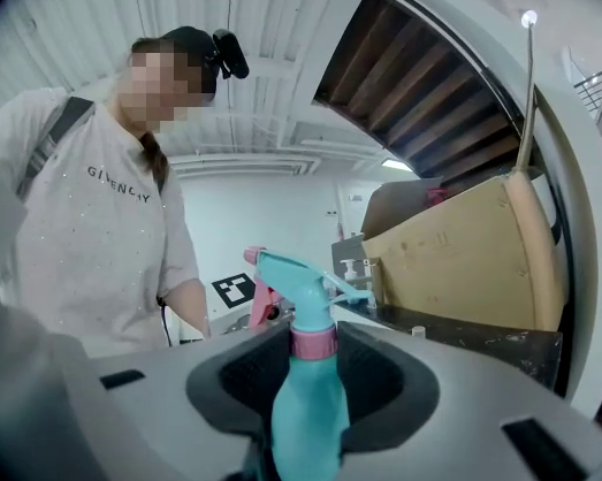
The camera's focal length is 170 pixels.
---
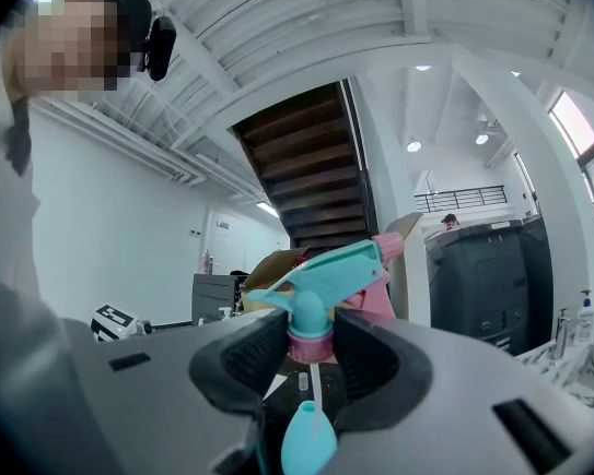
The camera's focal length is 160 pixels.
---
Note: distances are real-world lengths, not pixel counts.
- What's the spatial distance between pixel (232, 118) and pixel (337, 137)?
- 109 cm.
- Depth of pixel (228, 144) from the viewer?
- 175 cm.
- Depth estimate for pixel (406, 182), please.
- 66 cm.
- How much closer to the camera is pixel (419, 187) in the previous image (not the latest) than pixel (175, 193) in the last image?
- 161 cm.
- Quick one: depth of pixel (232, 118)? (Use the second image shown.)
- 138 cm.
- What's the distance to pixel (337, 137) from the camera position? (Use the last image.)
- 151 cm.
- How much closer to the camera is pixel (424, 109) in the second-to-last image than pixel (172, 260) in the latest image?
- 99 cm.
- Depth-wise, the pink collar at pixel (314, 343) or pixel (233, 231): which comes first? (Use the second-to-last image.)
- The pink collar at pixel (314, 343).
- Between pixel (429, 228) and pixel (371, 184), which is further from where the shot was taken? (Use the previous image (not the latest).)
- Pixel (371, 184).
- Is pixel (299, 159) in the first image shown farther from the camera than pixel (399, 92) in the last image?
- No.
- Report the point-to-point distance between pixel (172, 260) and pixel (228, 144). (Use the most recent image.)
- 179 cm.
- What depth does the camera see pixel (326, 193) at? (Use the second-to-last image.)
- 295 cm.
